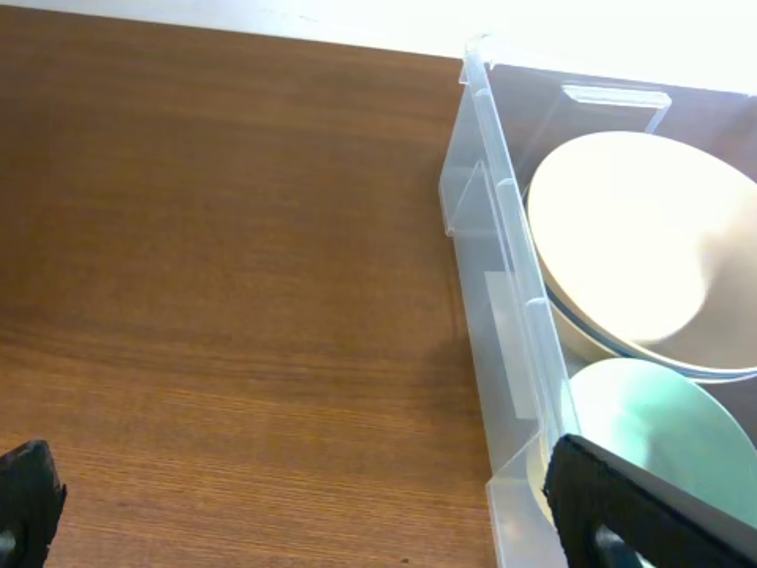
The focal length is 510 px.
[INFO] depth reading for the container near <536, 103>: 17 inches
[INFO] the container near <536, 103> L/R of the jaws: right
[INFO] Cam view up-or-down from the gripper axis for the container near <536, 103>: up
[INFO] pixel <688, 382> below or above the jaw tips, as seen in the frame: above
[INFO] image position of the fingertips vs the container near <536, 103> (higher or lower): lower
